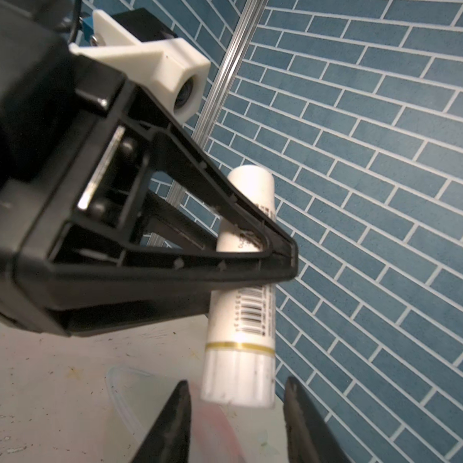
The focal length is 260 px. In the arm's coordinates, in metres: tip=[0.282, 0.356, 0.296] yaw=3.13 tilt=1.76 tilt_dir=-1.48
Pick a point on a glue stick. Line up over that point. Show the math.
Glue stick: pixel (242, 320)
Spot straight below the gripper: (231, 392)
Gap right in the picture ~ -0.009 m (measured in the arm's xy plane; from this camera angle, the point appears right of the landing spot)
Gap up in the picture ~ -0.001 m
Picture right, in the arm's axes = (cos(yaw), sin(yaw)) = (cos(3.13), sin(3.13)) = (-1.000, 0.012)
Picture up, in the arm's axes = (-sin(yaw), cos(yaw)) = (-0.012, -1.000)
Move = gap right * picture right + gap up * picture up = -0.009 * (-1.000, 0.012) + (-0.001) * (-0.012, -1.000) = (0.009, 0.001) m
New position = tip + move = (0.282, 0.356) + (0.009, 0.001) = (0.291, 0.357) m
Length of the move = sqrt(0.009**2 + 0.001**2) = 0.009 m
Lined up to begin with (within 0.02 m)? 0.009 < 0.02, so yes
